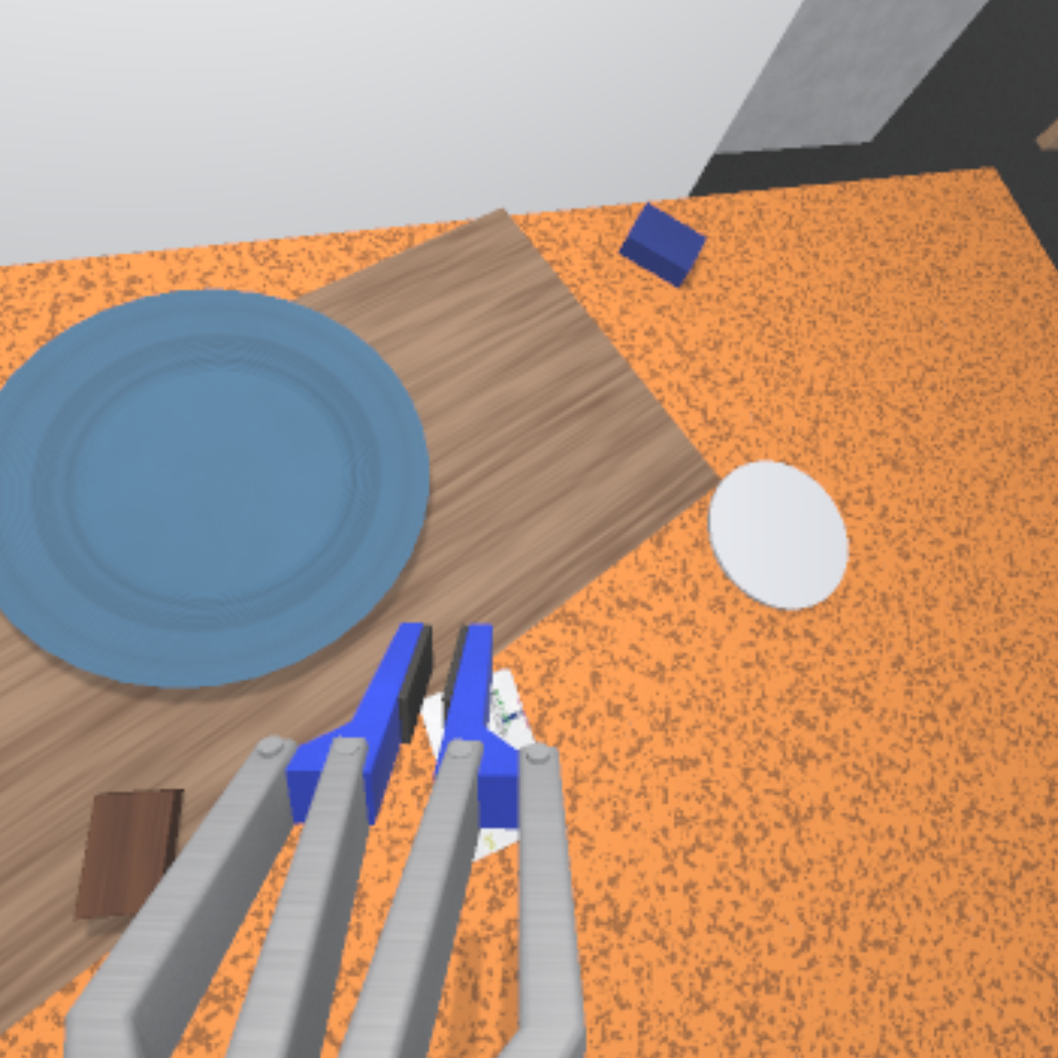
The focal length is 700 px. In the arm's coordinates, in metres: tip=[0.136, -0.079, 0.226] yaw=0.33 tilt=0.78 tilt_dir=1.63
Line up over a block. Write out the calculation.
Block: pixel (128, 850)
Spot straight below the gripper: (402, 698)
Gap right in the image: about -0.115 m
Gap up in the image: about -0.071 m
Image right, in the arm's axes = (cos(yaw), sin(yaw)) = (cos(0.33), sin(0.33)) = (0.946, 0.324)
Image up, in the arm's axes = (-sin(yaw), cos(yaw)) = (-0.324, 0.946)
Move = gap right * image right + gap up * image up = -0.115 * (0.946, 0.324) + (-0.071) * (-0.324, 0.946) = (-0.086, -0.104) m
Target = tip + move = (0.136, -0.079) + (-0.086, -0.104) = (0.050, -0.183) m
Distance to move = sqrt((-0.086)^2 + (-0.104)^2) = 0.135 m
Lined up to begin with (within 0.02 m)? 0.135 >= 0.02, so no
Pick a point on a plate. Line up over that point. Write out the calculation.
Plate: pixel (194, 488)
Spot straight below the gripper: (402, 698)
Gap right in the image: about -0.125 m
Gap up in the image: about 0.107 m
Image right, in the arm's axes = (cos(yaw), sin(yaw)) = (cos(0.33), sin(0.33)) = (0.946, 0.324)
Image up, in the arm's axes = (-sin(yaw), cos(yaw)) = (-0.324, 0.946)
Move = gap right * image right + gap up * image up = -0.125 * (0.946, 0.324) + 0.107 * (-0.324, 0.946) = (-0.153, 0.061) m
Target = tip + move = (0.136, -0.079) + (-0.153, 0.061) = (-0.017, -0.018) m
Distance to move = sqrt((-0.153)^2 + 0.061^2) = 0.165 m
Lined up to begin with (within 0.02 m)? 0.165 >= 0.02, so no
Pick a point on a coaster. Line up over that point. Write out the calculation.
Coaster: pixel (778, 536)
Spot straight below the gripper: (402, 698)
Gap right in the image: about 0.239 m
Gap up in the image: about 0.115 m
Image right, in the arm's axes = (cos(yaw), sin(yaw)) = (cos(0.33), sin(0.33)) = (0.946, 0.324)
Image up, in the arm's axes = (-sin(yaw), cos(yaw)) = (-0.324, 0.946)
Move = gap right * image right + gap up * image up = 0.239 * (0.946, 0.324) + 0.115 * (-0.324, 0.946) = (0.189, 0.186) m
Target = tip + move = (0.136, -0.079) + (0.189, 0.186) = (0.325, 0.107) m
Distance to move = sqrt(0.189^2 + 0.186^2) = 0.265 m
Lined up to begin with (within 0.02 m)? 0.265 >= 0.02, so no
